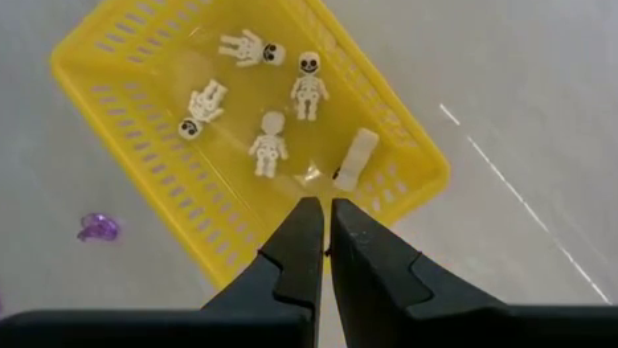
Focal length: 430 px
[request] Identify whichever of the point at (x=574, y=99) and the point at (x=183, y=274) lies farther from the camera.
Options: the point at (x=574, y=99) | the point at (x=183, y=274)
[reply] the point at (x=183, y=274)
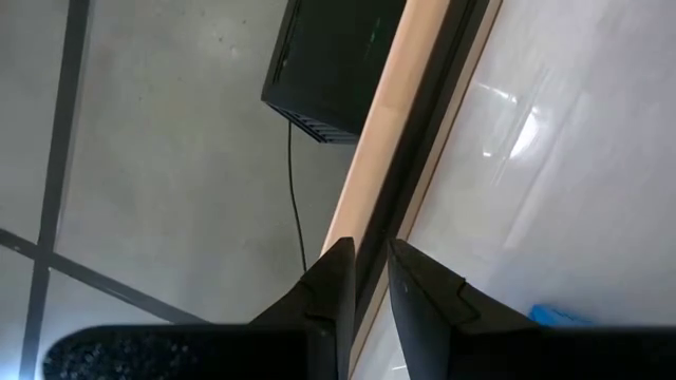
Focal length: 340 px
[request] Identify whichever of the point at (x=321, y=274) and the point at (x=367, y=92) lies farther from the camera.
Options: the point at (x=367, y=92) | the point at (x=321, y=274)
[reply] the point at (x=367, y=92)
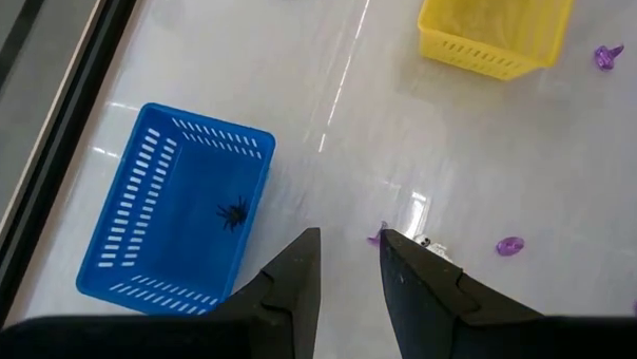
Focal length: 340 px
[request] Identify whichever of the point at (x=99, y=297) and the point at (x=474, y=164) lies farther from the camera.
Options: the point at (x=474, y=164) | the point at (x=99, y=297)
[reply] the point at (x=474, y=164)
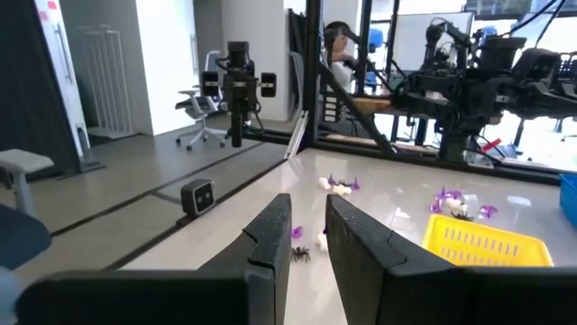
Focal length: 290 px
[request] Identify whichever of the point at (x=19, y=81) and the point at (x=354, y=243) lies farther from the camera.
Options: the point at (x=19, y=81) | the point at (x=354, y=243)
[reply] the point at (x=19, y=81)
